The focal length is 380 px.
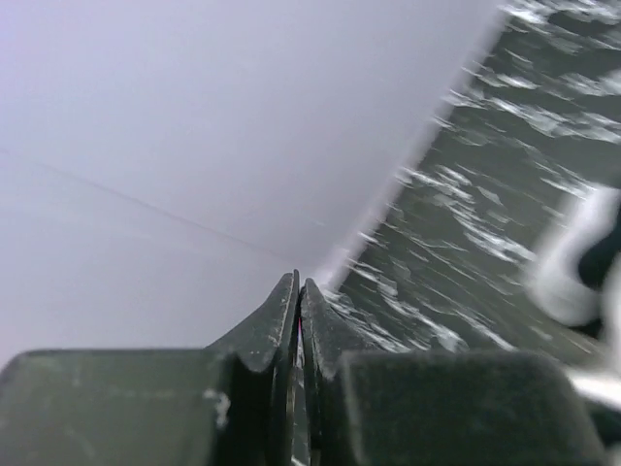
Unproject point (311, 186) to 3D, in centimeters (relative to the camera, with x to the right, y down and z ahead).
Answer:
(1.1, -6.1, 48.3)

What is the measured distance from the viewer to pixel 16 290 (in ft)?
1.10

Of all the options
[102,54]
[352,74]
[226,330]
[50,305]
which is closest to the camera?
[102,54]

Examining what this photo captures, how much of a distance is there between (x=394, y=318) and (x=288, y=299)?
0.43 m

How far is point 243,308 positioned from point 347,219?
19.4 centimetres

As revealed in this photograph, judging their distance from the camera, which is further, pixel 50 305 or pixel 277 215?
pixel 277 215

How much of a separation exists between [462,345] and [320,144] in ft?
0.97

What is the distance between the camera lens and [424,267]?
505 millimetres

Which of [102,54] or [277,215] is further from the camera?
[277,215]

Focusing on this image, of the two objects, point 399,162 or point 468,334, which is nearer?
point 468,334

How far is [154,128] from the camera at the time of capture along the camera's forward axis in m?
0.34

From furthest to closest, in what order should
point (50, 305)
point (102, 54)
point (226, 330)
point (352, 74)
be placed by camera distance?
point (226, 330), point (352, 74), point (50, 305), point (102, 54)

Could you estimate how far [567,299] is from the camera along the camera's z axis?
0.23 meters

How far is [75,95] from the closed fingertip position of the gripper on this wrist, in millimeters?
254

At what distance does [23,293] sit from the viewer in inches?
13.40

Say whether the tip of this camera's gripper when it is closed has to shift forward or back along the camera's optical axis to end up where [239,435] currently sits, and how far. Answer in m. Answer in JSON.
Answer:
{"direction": "back", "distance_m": 0.101}

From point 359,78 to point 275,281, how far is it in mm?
284

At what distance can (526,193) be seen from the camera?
44.9cm

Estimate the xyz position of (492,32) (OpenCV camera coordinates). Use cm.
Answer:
(26.1, -28.0, 51.9)

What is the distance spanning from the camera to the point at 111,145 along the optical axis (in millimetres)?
321

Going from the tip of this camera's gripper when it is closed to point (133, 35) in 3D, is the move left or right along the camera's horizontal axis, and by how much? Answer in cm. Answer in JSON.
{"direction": "left", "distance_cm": 12.9}

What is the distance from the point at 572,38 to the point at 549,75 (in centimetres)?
4.9

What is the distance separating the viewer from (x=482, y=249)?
466mm

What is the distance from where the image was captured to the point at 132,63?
11.75 inches

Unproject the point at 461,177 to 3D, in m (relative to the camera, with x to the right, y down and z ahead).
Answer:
(0.209, -0.077, 0.501)

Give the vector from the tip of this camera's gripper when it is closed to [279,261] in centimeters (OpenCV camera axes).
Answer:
(-3.0, 1.7, 37.1)

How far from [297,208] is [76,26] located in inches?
11.49
